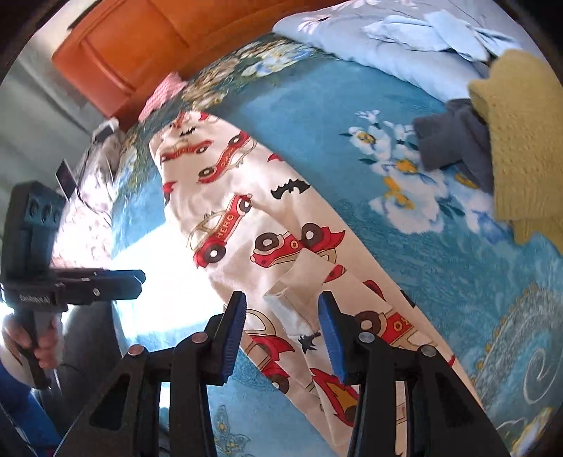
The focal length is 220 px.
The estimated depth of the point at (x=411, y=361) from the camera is 6.2 cm.
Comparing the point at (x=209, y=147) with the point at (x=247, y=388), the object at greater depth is the point at (x=209, y=147).
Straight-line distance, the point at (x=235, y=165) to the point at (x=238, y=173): 1.6 cm.
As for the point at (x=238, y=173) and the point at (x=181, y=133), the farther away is the point at (x=181, y=133).
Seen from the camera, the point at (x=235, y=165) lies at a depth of 27.2 cm.
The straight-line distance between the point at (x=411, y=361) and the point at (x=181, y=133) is 45.8 cm.
